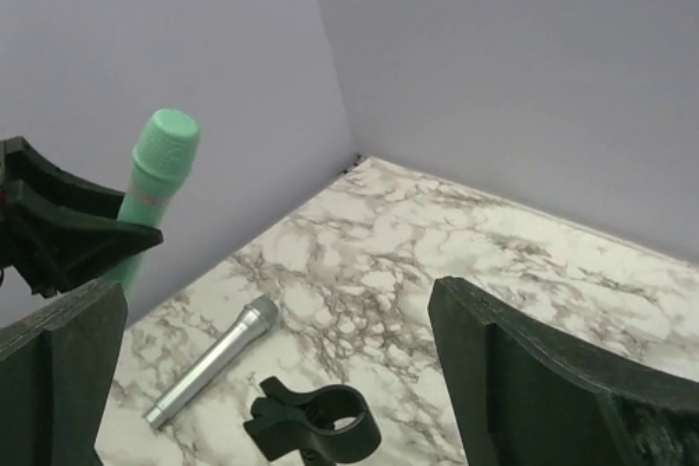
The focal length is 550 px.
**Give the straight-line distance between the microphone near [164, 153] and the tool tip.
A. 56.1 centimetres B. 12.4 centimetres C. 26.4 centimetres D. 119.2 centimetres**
C

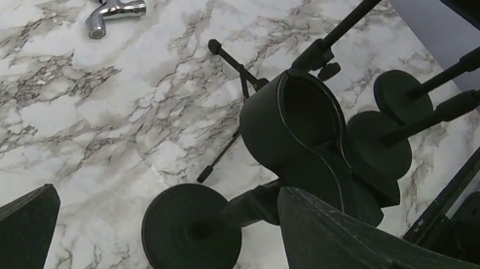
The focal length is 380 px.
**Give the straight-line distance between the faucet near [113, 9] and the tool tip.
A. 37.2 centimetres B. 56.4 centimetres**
A

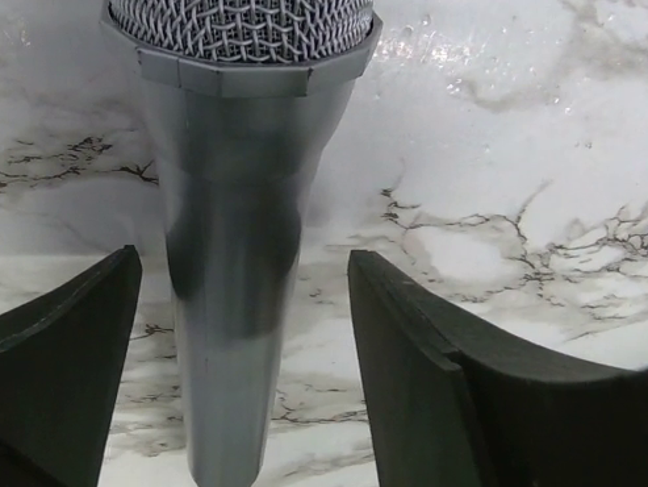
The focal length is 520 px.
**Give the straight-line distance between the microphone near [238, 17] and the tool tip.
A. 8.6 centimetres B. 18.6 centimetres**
A

